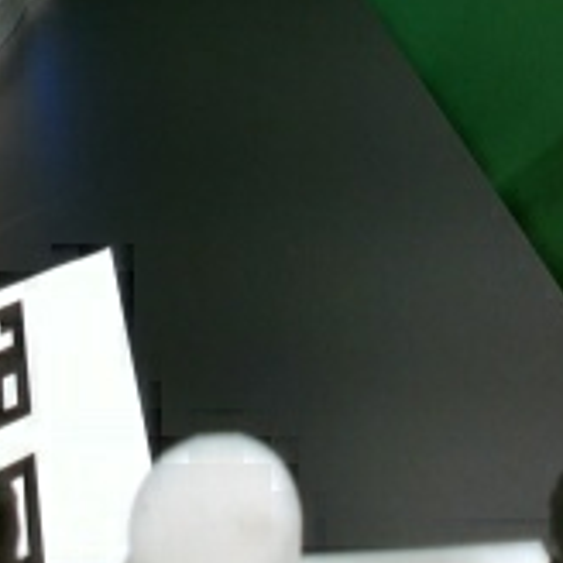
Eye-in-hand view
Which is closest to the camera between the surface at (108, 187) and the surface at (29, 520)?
The surface at (29, 520) sits closer.
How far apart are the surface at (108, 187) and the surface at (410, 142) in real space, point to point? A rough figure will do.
Estimated: 21 cm.
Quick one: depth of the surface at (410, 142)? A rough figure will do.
Approximately 39 cm.
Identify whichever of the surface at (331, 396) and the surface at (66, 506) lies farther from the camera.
My answer is the surface at (331, 396).
